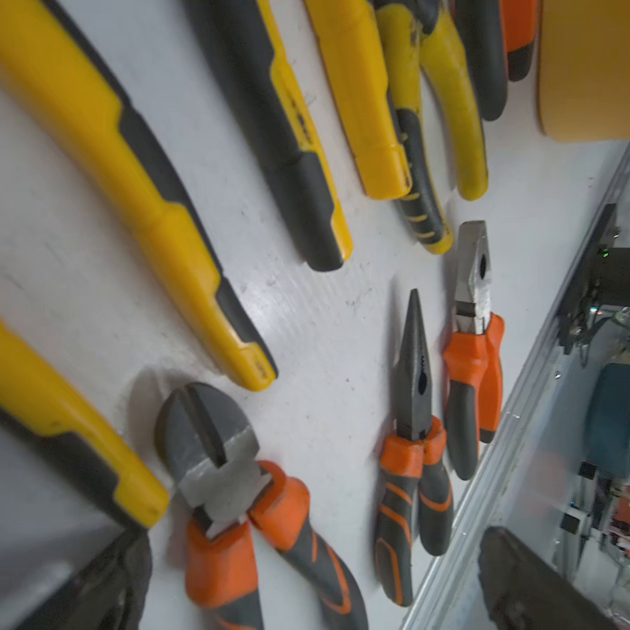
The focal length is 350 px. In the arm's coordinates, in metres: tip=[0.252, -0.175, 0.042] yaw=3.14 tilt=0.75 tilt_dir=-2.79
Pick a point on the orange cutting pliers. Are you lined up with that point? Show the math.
Orange cutting pliers: pixel (224, 490)
Going straight down, the gripper lands at: (259, 503)
Gap right in the picture ~ -0.011 m
Gap up in the picture ~ 0.008 m
Picture right, in the arm's axes = (cos(yaw), sin(yaw)) = (cos(3.14), sin(3.14)) = (-1.000, 0.002)
Picture up, in the arm's axes = (-sin(yaw), cos(yaw)) = (-0.002, -1.000)
Move = gap right * picture right + gap up * picture up = -0.011 * (-1.000, 0.002) + 0.008 * (-0.002, -1.000) = (0.011, -0.008) m
New position = tip + move = (0.252, -0.175) + (0.011, -0.008) = (0.263, -0.183) m
Length of the move = sqrt(0.011**2 + (-0.008)**2) = 0.014 m
Lined up (within 0.02 m)? 0.014 < 0.02, so yes
